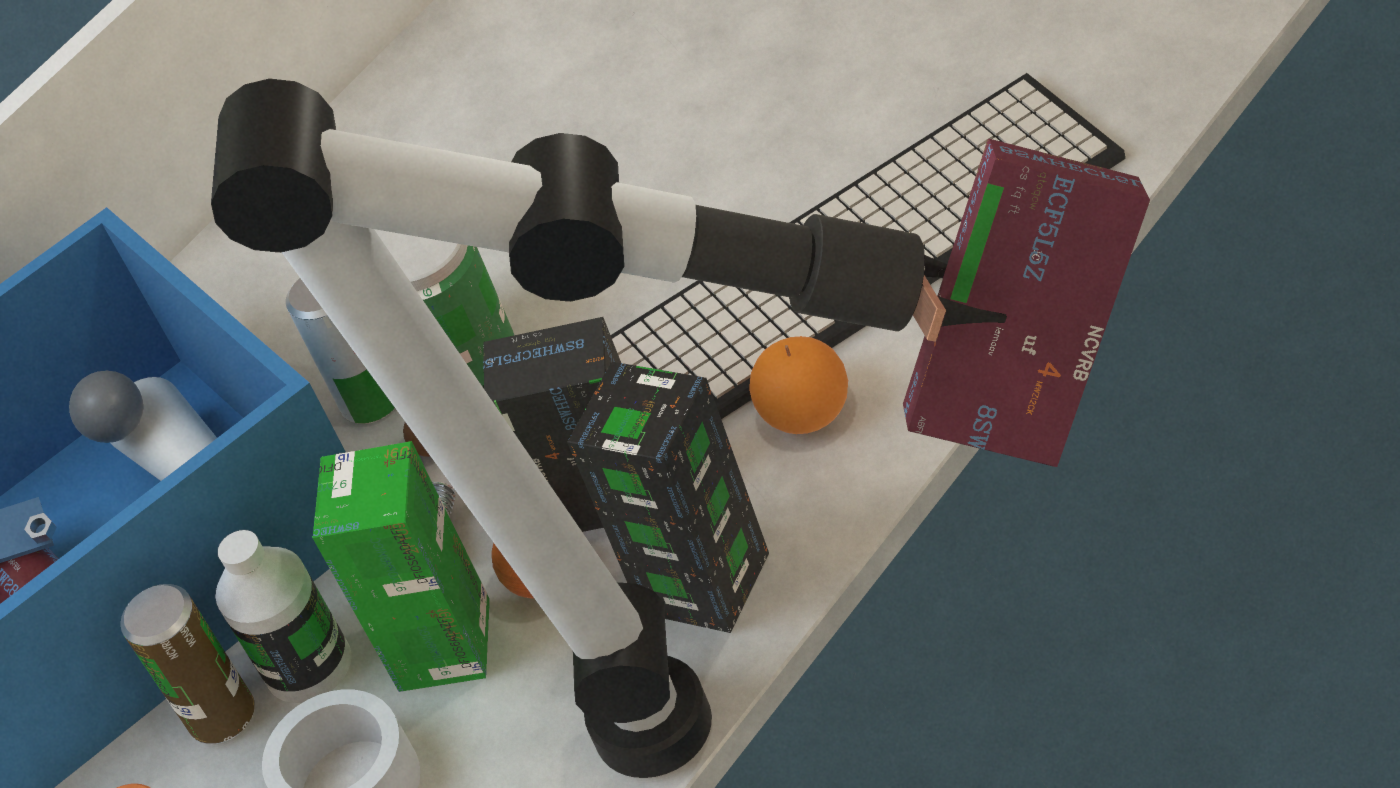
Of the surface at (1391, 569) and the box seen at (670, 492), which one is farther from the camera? surface at (1391, 569)
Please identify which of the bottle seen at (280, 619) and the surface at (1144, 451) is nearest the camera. bottle seen at (280, 619)
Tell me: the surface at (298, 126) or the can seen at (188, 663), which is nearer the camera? surface at (298, 126)
